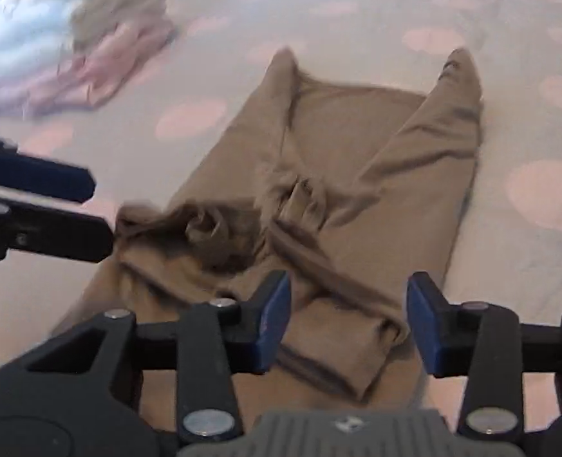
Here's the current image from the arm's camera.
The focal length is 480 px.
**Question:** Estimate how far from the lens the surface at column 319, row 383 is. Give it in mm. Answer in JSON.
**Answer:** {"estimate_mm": 217}

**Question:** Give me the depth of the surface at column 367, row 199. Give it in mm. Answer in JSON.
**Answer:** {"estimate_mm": 305}

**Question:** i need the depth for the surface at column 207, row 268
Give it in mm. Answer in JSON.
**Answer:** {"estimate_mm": 270}

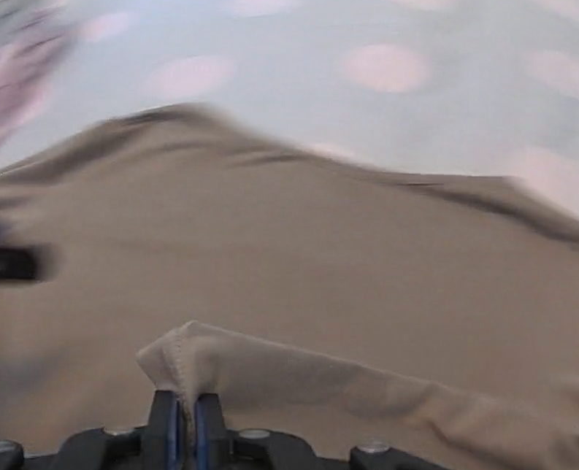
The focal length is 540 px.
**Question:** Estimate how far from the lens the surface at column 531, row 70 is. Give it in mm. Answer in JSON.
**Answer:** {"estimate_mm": 464}

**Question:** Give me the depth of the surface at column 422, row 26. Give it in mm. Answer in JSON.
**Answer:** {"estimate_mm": 519}

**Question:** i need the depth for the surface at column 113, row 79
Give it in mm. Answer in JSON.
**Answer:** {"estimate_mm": 520}

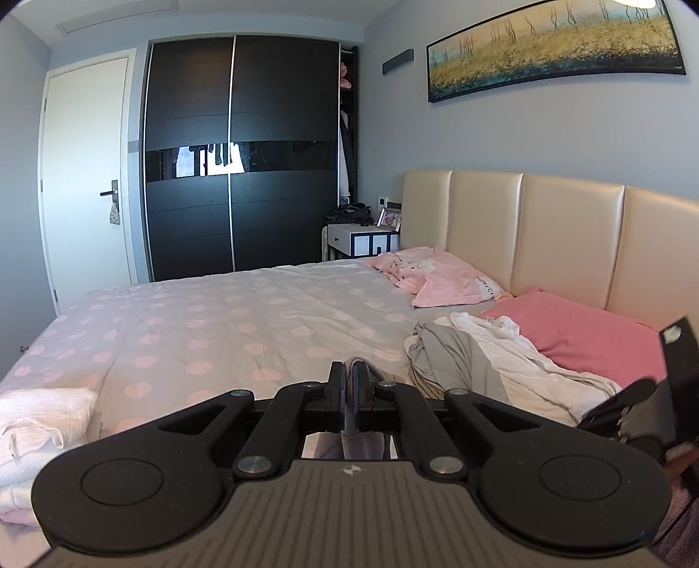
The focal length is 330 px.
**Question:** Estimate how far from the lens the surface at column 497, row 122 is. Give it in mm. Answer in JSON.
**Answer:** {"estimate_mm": 1288}

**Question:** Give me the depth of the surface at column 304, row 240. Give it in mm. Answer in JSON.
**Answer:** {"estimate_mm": 2687}

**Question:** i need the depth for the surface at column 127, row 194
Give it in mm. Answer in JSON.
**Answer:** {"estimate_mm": 1987}

